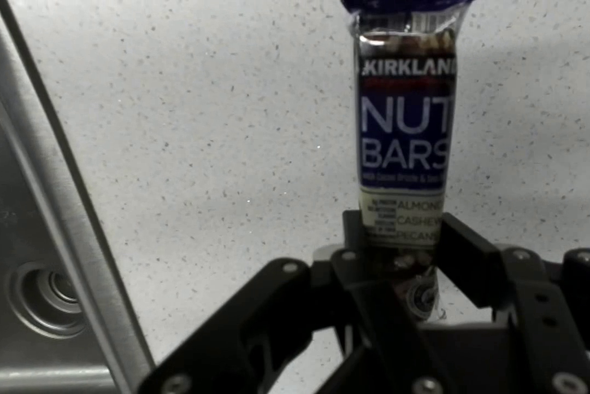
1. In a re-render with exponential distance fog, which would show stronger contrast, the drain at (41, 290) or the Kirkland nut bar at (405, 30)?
the Kirkland nut bar
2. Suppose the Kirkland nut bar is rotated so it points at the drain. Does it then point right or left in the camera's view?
left
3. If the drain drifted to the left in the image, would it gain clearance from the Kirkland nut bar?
yes
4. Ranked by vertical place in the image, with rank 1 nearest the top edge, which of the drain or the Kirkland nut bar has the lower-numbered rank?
the Kirkland nut bar
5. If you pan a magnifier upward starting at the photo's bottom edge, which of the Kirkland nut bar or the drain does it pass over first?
the drain
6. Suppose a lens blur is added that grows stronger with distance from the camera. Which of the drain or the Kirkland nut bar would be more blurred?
the drain
